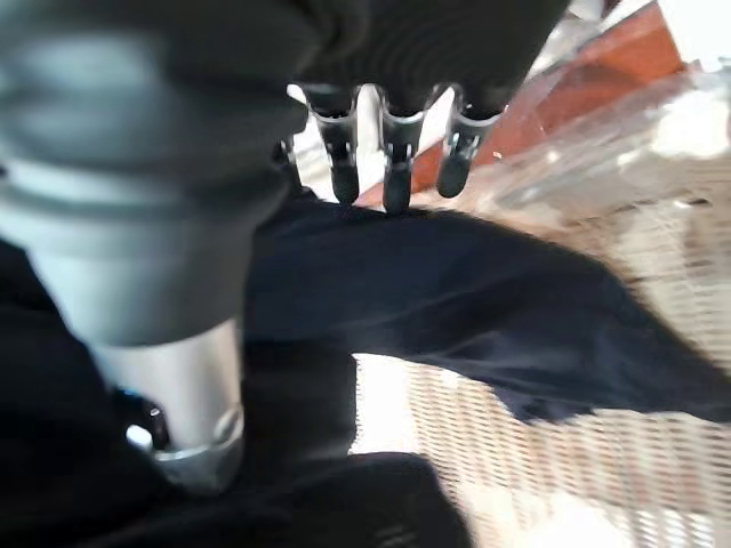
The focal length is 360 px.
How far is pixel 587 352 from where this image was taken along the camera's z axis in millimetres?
172

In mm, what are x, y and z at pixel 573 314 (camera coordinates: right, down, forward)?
(105, 11, 169)

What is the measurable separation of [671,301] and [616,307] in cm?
8.8

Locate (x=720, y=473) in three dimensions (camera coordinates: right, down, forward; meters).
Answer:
(0.226, 0.111, 0.215)

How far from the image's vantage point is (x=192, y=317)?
0.214 ft

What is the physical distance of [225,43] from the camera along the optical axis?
0.147 ft

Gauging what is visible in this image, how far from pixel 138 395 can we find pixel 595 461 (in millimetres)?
304

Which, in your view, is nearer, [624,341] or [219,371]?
[219,371]

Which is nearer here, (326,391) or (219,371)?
(219,371)

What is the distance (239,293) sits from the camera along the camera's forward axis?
7.1cm

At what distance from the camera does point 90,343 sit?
0.215ft

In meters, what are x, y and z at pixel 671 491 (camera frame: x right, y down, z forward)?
(0.208, 0.129, 0.230)

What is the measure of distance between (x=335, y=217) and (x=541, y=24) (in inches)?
3.81

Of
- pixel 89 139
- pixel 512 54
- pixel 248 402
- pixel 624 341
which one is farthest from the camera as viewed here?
pixel 624 341

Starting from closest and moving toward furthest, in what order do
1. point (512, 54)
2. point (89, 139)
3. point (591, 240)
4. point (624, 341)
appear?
point (89, 139), point (512, 54), point (624, 341), point (591, 240)

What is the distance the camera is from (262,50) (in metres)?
0.05

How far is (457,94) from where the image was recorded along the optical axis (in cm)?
9.6

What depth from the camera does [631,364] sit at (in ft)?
0.58

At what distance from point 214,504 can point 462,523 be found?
64mm

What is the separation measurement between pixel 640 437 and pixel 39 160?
32.4 centimetres

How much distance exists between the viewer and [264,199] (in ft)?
0.20

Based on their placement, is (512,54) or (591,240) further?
(591,240)

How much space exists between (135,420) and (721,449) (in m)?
0.31
